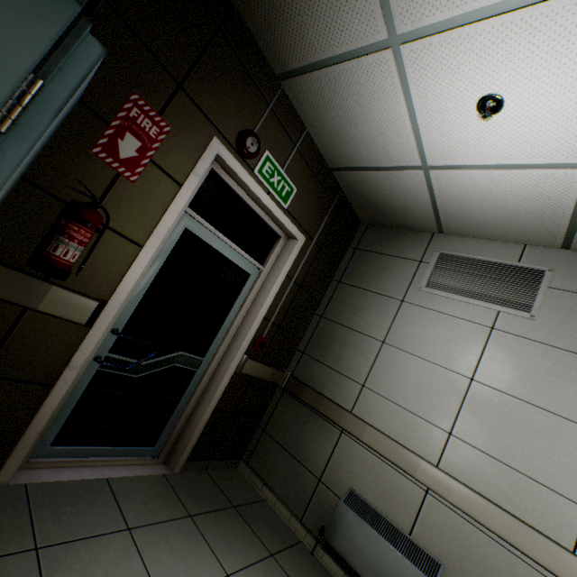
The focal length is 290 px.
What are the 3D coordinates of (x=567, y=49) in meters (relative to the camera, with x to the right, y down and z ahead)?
(1.30, -1.11, 1.34)

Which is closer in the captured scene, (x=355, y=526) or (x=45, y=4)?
(x=45, y=4)

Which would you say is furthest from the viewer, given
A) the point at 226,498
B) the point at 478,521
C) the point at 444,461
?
the point at 226,498

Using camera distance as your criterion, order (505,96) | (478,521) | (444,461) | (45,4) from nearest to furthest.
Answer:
1. (45,4)
2. (505,96)
3. (478,521)
4. (444,461)

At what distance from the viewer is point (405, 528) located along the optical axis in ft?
7.46

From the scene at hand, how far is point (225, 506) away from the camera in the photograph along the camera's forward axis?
2.52m

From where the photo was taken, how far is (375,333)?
307 centimetres

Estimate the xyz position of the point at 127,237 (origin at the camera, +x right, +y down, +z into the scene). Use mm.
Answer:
(-1030, -326, 1847)

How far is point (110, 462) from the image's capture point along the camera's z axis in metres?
2.29

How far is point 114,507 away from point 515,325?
10.9 ft

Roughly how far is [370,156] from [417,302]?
4.94 feet

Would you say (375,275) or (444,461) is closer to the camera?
(444,461)

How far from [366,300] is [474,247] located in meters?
1.19

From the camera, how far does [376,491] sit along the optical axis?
2.47 meters

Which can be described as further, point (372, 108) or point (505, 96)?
point (372, 108)

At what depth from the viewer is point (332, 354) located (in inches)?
127

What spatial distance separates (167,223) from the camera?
198 cm

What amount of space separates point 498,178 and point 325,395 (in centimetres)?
246

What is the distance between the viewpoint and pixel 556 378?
217 centimetres

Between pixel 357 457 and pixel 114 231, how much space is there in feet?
8.91

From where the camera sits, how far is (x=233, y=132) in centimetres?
218

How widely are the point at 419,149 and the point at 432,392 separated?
206 centimetres

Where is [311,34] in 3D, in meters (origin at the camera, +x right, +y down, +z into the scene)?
(0.15, -1.63, 1.85)
